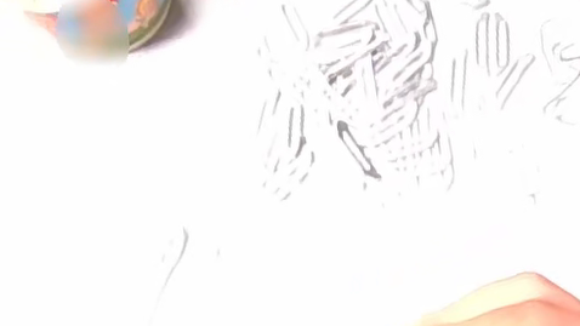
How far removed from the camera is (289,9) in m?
0.461

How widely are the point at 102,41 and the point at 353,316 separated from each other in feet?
0.665

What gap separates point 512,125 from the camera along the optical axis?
42.6 centimetres

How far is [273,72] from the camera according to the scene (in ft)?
1.474

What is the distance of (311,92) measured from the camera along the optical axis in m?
0.441

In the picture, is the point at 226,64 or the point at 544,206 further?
the point at 226,64

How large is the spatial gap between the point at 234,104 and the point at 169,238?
0.276 feet

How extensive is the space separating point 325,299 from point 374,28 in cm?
15.9

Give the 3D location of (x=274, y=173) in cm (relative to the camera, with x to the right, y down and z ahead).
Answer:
(-0.8, 0.6, 43.1)

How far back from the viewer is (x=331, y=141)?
430 millimetres

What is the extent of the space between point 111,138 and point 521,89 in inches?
9.39

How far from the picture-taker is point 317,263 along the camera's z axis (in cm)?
41.9

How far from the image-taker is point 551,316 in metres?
0.232

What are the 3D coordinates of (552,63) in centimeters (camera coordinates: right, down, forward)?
(15.2, -5.8, 43.4)

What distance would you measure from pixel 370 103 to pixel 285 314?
0.127m

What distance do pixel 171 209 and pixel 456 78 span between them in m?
0.178

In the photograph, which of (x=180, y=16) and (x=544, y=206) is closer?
(x=544, y=206)

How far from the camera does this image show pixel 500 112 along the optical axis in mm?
430

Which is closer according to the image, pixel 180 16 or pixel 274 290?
pixel 274 290

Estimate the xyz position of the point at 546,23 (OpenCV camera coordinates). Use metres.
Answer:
(0.151, -0.082, 0.441)

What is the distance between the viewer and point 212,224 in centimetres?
42.8
